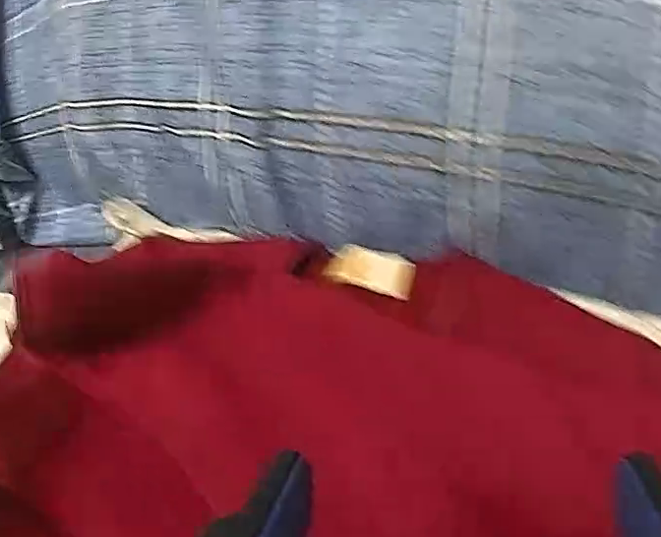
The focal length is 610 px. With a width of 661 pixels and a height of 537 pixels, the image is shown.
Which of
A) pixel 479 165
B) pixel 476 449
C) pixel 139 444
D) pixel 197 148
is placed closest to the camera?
pixel 476 449

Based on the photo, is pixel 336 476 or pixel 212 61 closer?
pixel 336 476

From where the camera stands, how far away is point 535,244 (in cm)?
27.5

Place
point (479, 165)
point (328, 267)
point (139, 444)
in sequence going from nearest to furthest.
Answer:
point (139, 444) < point (479, 165) < point (328, 267)

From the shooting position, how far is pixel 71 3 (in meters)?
0.38

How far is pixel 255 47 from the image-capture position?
311 mm

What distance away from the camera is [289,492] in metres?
0.10

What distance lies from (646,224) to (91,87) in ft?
1.19

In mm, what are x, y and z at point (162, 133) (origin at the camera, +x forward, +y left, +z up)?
(372, 109, 86)

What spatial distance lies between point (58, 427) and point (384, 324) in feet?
0.48

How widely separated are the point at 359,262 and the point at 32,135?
326 mm

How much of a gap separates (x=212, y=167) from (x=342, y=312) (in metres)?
0.15

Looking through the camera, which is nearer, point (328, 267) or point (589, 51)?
point (589, 51)

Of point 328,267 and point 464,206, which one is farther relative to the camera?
point 328,267

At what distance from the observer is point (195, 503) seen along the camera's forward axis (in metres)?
0.19

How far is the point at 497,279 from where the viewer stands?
0.28 meters

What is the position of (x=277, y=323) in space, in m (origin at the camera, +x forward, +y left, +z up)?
(0.256, 0.023, -0.023)

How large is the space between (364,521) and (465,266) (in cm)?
15.8

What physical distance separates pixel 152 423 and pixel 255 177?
0.17m

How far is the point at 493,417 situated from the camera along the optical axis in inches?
7.56

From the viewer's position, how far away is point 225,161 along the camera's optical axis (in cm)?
35.4

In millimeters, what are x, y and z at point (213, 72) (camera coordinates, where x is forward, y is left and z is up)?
(331, 70, 111)

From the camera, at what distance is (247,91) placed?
0.32m
